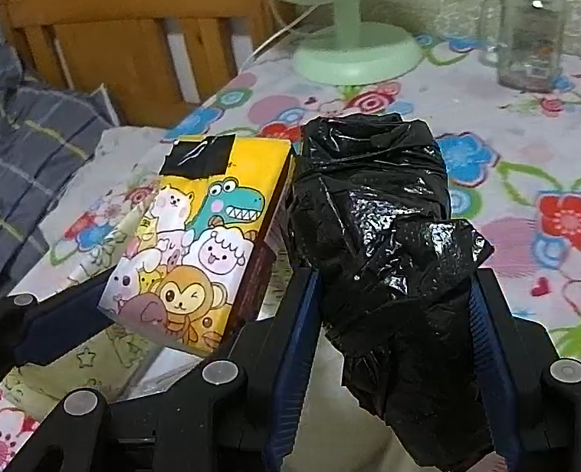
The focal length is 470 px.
Taking 23 cm as the threshold, is the point at (x=579, y=175) beyond it from the camera? (yes/no)
yes
depth from camera for the point at (x=394, y=320)
around 10.7 cm
distance camera the point at (x=300, y=233)
around 12.6 cm
How far does the point at (x=451, y=337) lie from the point of view of this shot?
around 10.5 cm
